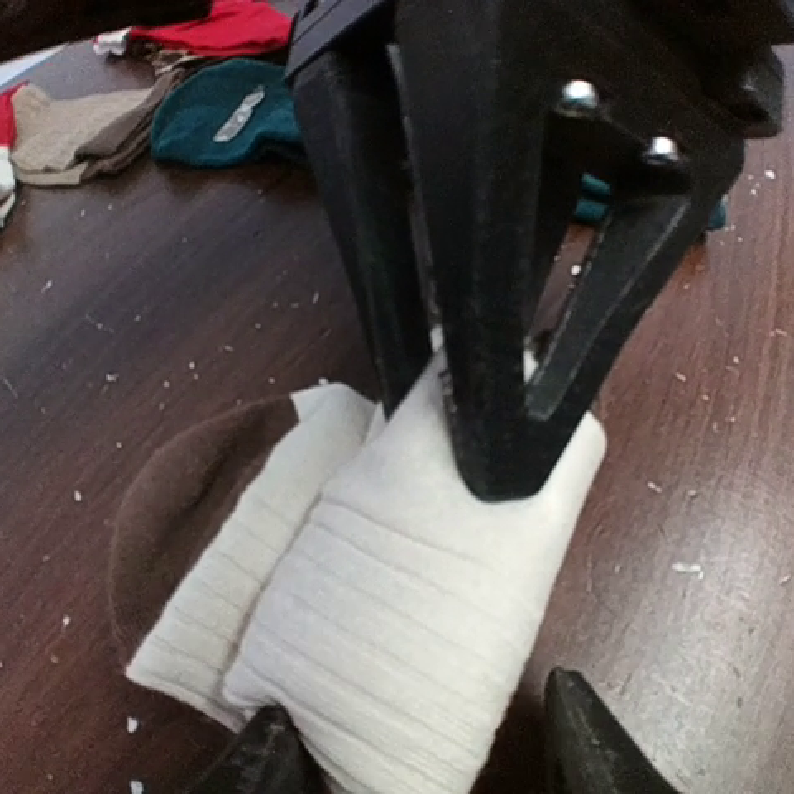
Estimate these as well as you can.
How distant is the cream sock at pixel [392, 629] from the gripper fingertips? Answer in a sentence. Distance from the claw tips to the cream sock at pixel [392, 629] is estimated at 0.027 meters.
